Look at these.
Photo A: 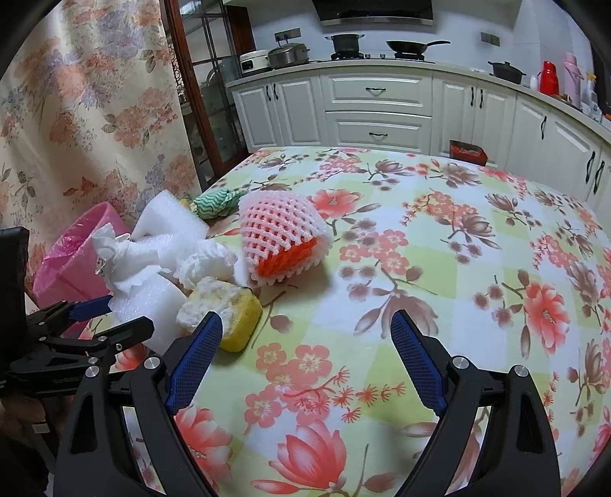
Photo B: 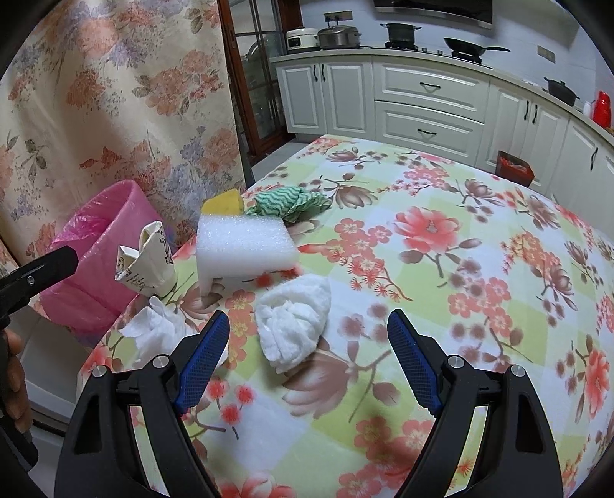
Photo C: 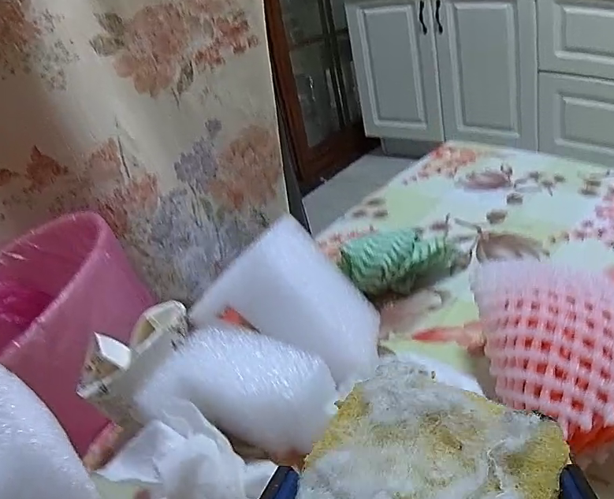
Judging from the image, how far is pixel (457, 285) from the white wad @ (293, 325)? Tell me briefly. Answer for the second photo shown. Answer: 15 centimeters
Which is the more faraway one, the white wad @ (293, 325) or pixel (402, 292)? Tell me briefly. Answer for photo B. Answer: Pixel (402, 292) is the more distant one.
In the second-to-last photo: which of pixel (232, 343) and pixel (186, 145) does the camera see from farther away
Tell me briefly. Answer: Looks like pixel (186, 145).
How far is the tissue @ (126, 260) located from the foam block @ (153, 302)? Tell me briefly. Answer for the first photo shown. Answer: Close to 5 centimeters.
